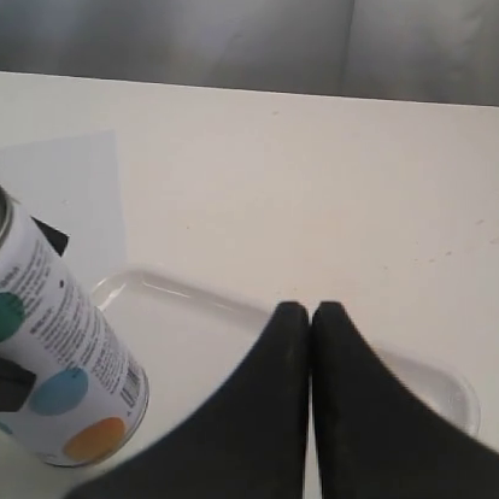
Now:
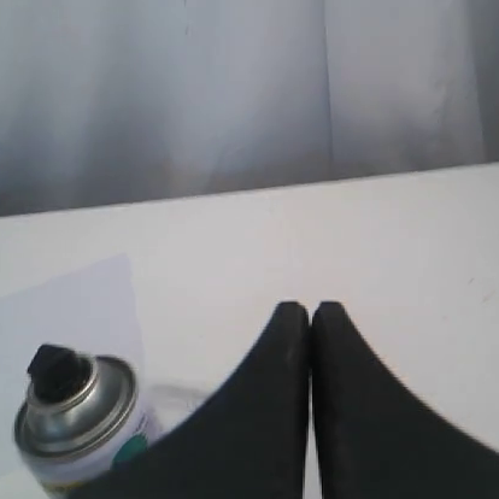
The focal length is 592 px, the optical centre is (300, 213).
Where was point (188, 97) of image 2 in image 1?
out of view
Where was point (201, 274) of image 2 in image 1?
[192, 167]
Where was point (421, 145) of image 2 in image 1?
[441, 74]
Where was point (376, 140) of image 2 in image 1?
[396, 60]
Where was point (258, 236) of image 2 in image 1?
[258, 139]
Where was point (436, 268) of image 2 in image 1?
[441, 204]
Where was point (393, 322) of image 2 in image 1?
[388, 251]
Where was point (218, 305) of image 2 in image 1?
[207, 203]
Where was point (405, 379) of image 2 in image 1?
[393, 310]
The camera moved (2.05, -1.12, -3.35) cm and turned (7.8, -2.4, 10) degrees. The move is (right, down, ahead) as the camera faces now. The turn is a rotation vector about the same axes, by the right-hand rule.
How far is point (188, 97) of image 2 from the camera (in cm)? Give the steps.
Match in image 1: out of view, so can't triangulate
Depth ~ 73.3 cm
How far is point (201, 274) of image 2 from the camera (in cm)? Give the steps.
Match in image 1: (192, 167)
Lens distortion: small
With the camera's turn undone = (192, 167) rotated by (-7.8, 2.4, -10) degrees = (218, 265)
Parallax in x = 218 - 201 = 17 px
Pixels from centre = 218 - 300 = -82 px
Depth = (focal length * move right - pixels from centre * move ahead) / parallax = (592 * 2.05 - (-82) * (-3.35)) / 17 = (1213.6 - 274.7) / 17 = 938.9 / 17 = 55.2 cm
